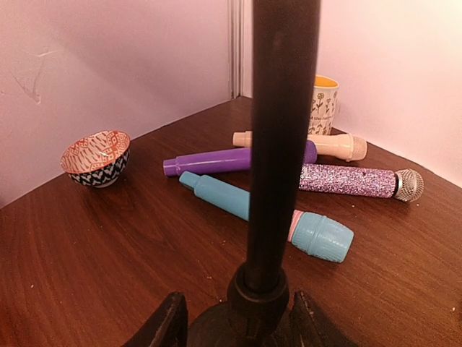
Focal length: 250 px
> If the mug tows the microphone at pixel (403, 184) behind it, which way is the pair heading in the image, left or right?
Left.
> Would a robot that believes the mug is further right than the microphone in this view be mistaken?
Yes.
